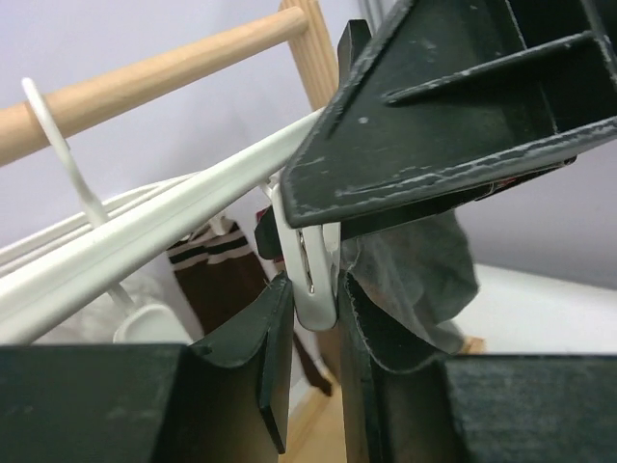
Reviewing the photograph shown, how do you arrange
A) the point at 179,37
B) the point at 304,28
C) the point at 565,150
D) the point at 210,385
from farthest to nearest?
the point at 179,37
the point at 304,28
the point at 565,150
the point at 210,385

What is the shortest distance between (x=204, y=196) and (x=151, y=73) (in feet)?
0.700

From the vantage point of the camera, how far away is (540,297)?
0.682m

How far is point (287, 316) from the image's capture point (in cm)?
12.5

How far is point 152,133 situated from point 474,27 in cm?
47.3

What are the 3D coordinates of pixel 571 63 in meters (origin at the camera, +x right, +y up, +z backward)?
(0.060, 0.039, -0.086)

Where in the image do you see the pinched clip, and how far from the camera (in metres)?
[316,280], 0.131 metres

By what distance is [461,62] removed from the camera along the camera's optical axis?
0.091 m

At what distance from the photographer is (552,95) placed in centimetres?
9.1

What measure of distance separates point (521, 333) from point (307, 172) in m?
0.681

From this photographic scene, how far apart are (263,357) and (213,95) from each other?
525mm

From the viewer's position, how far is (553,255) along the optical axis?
0.745 metres

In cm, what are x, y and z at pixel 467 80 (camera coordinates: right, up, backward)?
(3.6, 3.5, -8.7)

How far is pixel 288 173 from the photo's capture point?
0.084m

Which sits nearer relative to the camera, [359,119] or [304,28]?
[359,119]

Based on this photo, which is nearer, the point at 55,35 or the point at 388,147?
the point at 388,147

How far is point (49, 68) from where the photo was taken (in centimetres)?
40.6

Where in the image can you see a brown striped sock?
[217, 261]

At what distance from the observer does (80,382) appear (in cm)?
3.3
